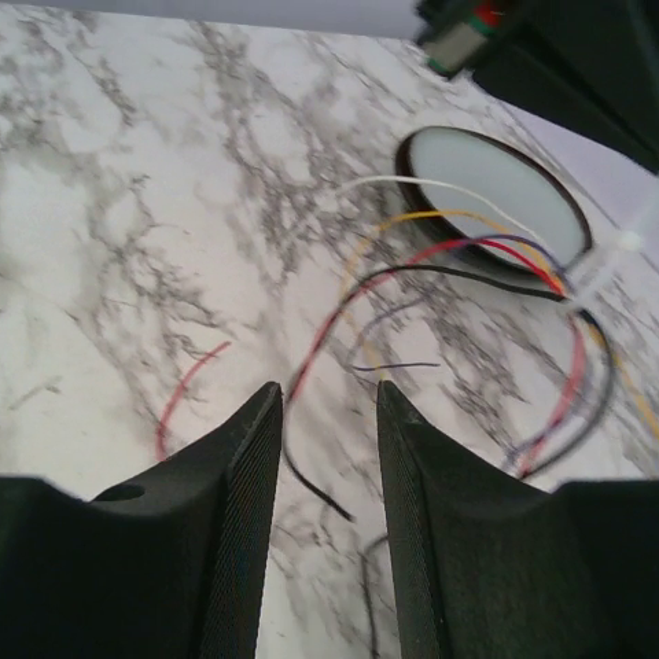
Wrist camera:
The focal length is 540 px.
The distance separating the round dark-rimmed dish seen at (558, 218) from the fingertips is 43.9 centimeters.
